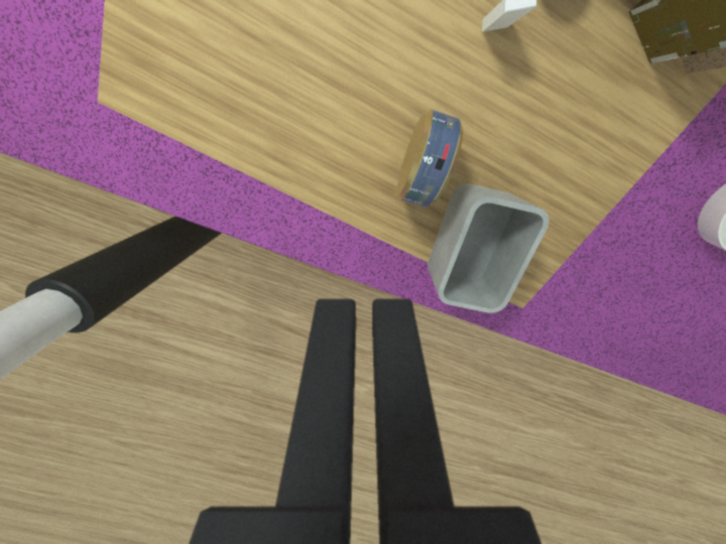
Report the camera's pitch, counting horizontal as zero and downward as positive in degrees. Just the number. 63
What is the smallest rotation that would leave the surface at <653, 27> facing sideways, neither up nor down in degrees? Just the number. 0
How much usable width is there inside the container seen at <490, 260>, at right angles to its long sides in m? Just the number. 0.069
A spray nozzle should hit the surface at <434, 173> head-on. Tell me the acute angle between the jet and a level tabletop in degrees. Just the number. 82
